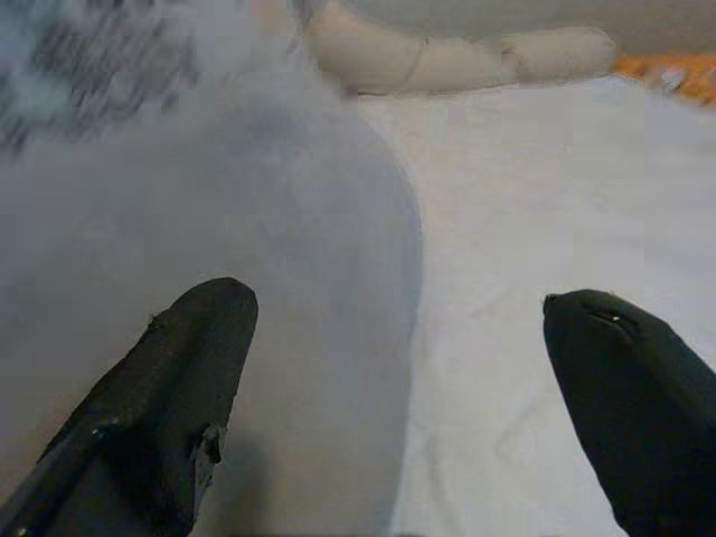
Prompt: Quick sanity check: the grey pillow at (258, 247) more than 30 cm out from the camera?
Response: No

Prompt: How distant is the grey pillow at (258, 247) from the spot at (144, 220)?
Response: 4.1 cm

Prompt: Please estimate how far the spot at (677, 304) lies from the spot at (463, 424).
Response: 24.5 cm

